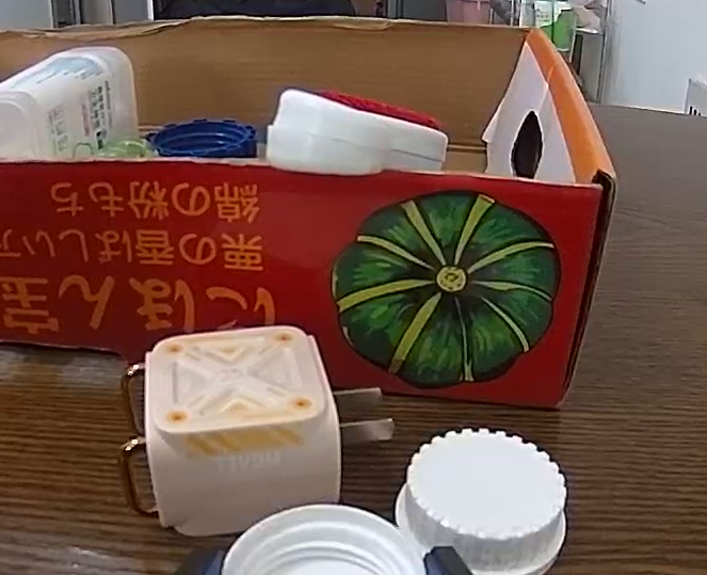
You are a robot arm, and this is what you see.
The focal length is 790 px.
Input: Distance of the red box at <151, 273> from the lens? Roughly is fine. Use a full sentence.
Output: Measured from the camera, the red box at <151, 273> is 21 centimetres away.
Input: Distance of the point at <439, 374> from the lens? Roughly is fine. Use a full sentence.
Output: Measured from the camera, the point at <439, 374> is 22 centimetres away.
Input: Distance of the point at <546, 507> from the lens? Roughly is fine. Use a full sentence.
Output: Measured from the camera, the point at <546, 507> is 17 centimetres away.
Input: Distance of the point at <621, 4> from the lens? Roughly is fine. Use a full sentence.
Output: Measured from the camera, the point at <621, 4> is 175 centimetres away.
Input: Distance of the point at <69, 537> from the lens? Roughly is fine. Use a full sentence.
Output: Measured from the camera, the point at <69, 537> is 18 centimetres away.
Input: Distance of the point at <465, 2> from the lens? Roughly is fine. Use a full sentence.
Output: Measured from the camera, the point at <465, 2> is 245 centimetres away.
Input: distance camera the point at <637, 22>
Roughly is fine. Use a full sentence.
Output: The camera is separated from the point at <637, 22> by 165 centimetres.
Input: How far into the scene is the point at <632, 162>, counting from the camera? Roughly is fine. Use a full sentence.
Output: The distance from the camera to the point at <632, 162> is 42 centimetres.
